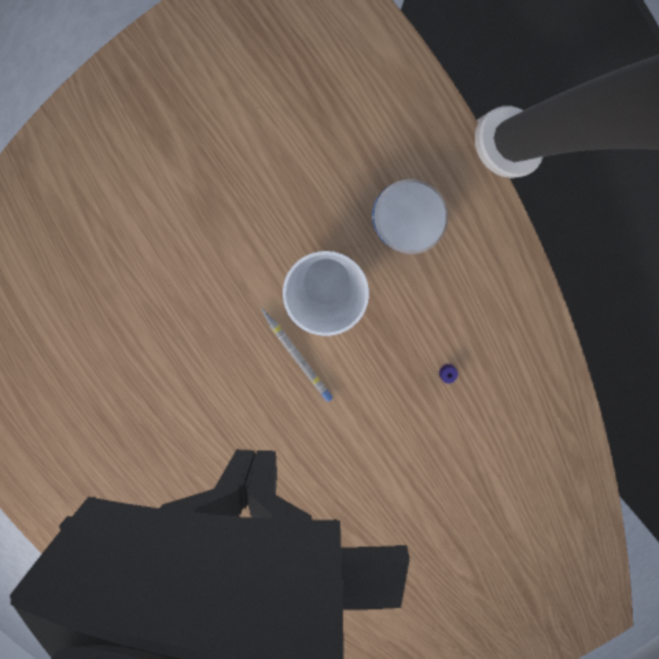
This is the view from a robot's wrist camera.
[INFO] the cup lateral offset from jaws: Right by 0.8 in
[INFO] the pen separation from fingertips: 14.1 in
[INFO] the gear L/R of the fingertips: Right
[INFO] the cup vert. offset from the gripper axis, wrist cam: Up by 0.4 in
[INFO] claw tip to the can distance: 13.9 in
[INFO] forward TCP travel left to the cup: 13.9 in
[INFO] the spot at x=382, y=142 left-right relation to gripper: Right
